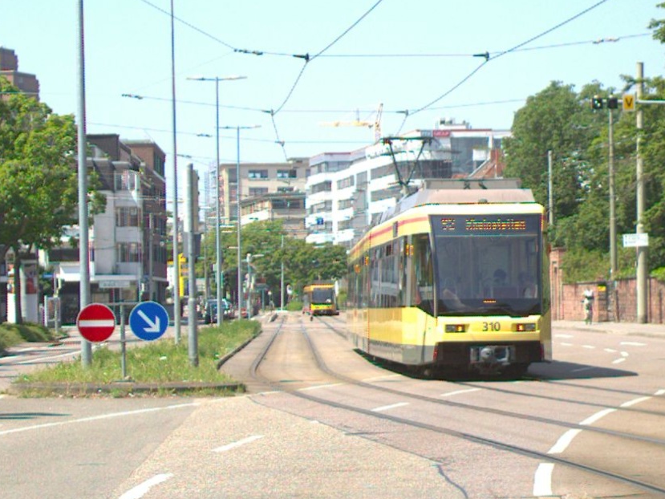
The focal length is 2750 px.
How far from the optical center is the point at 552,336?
4589cm

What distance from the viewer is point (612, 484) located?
19935 millimetres

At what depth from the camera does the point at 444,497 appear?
754 inches

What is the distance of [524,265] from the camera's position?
2036 inches

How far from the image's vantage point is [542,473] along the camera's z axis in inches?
839

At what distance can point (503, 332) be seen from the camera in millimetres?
45847

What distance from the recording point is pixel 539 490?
19.6 metres

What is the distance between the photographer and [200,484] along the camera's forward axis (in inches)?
822
